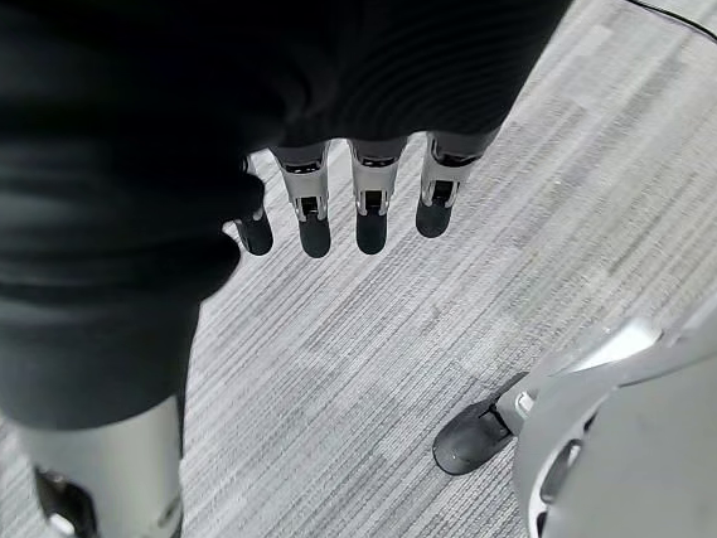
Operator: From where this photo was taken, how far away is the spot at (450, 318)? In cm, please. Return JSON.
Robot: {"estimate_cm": 57.9}
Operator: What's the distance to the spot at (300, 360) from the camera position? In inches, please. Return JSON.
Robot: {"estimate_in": 23.0}
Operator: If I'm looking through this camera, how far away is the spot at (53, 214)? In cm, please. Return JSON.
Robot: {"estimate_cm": 4.5}
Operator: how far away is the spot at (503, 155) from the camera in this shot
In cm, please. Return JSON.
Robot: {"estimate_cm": 64.3}
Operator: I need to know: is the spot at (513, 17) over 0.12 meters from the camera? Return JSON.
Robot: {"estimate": false}
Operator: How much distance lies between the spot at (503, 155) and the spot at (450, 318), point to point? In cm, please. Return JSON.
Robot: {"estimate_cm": 27.0}
